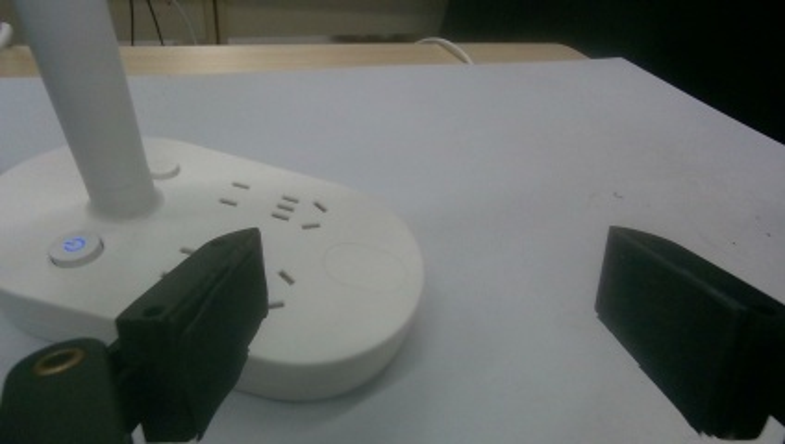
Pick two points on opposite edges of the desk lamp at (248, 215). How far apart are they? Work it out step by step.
True size ≈ 17.6 cm
Endpoints: (33, 158), (421, 261)
Size in the image = √((421 − 33)² + (261 − 158)²) = 401 px
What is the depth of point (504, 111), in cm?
37.2
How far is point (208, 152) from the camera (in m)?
0.201
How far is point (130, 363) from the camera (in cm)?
6.0
